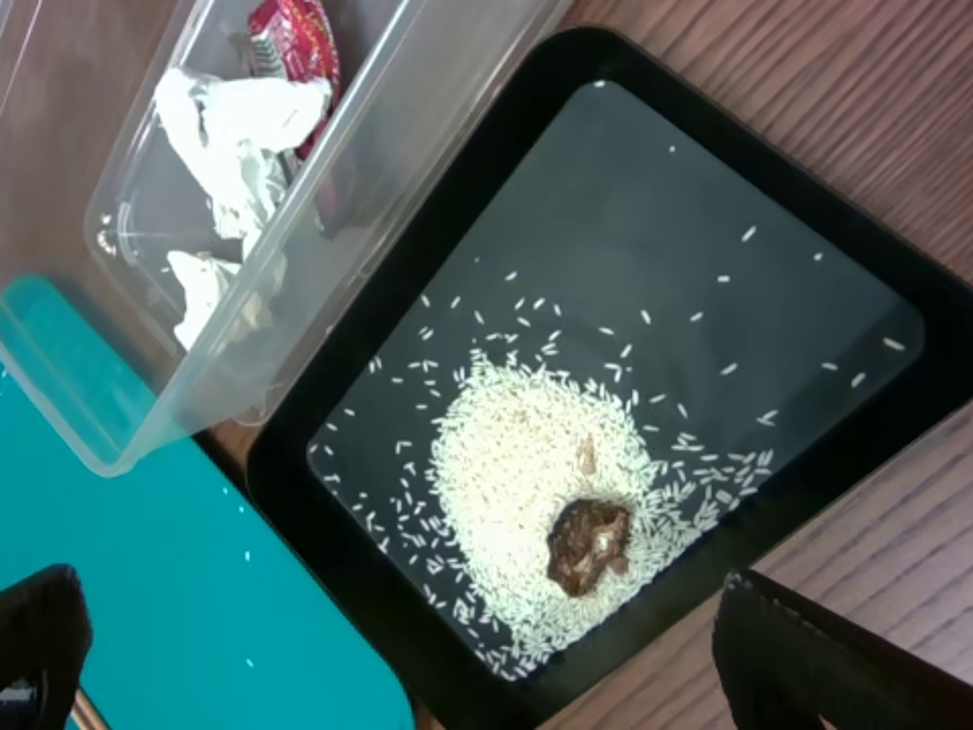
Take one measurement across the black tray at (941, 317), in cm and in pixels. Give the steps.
Physical size ≈ 29.3 cm
Edges: (415, 692), (795, 166)
Size in the image = √((795 - 415)² + (692 - 166)²) = 649 px
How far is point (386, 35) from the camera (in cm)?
21.1
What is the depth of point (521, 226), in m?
0.298
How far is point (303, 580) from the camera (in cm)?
38.6
